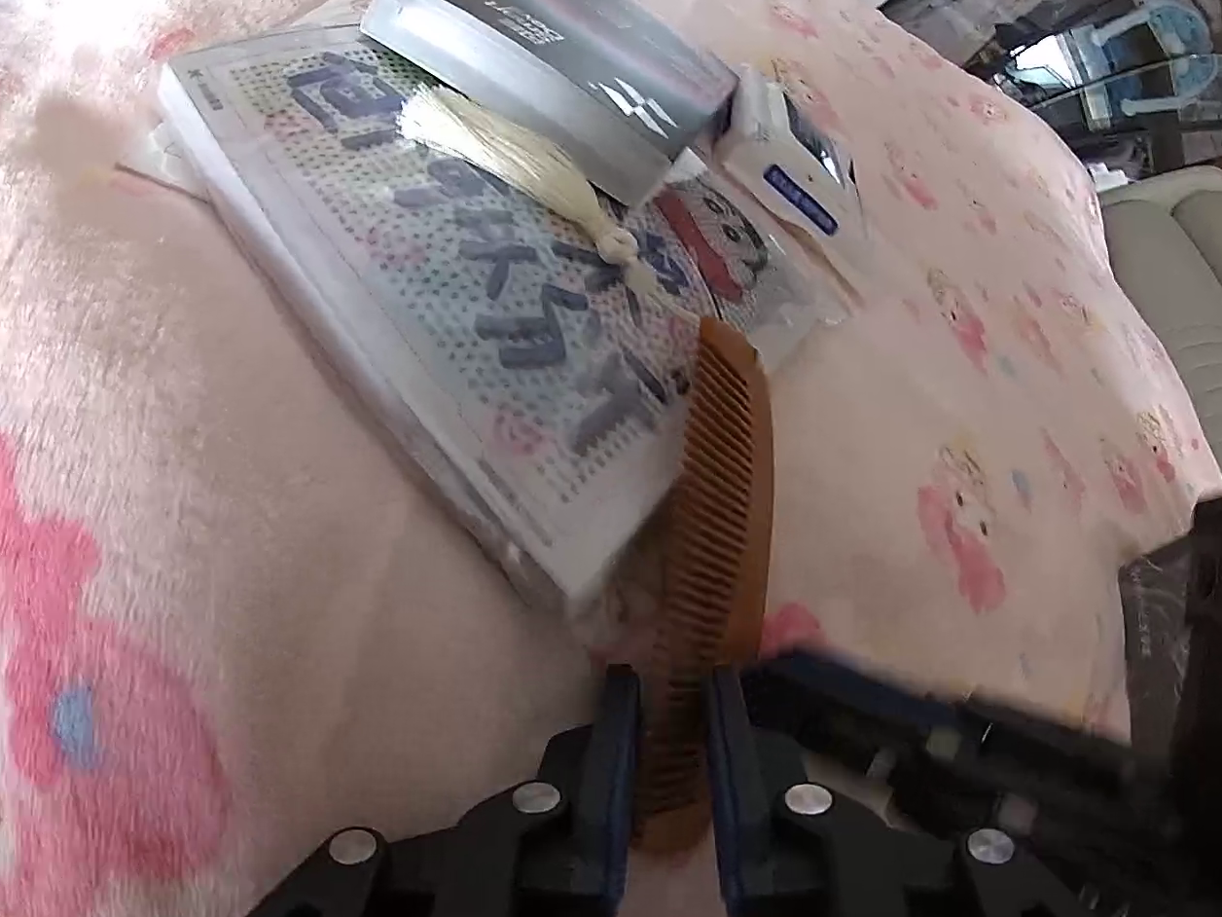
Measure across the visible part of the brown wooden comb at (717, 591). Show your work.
Physical size ≈ 2.4 cm
Edges: (661, 582), (765, 600)
Size in the image = √((765 − 661)² + (600 − 582)²) = 106 px
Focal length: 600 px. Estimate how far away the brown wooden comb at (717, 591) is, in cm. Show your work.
Distance from the camera = focal length × physical size / size in the image = 600 × 2.4 / 106 = 13.6 cm
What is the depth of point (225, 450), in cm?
7.2
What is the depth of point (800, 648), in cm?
13.8
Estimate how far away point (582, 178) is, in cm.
14.0
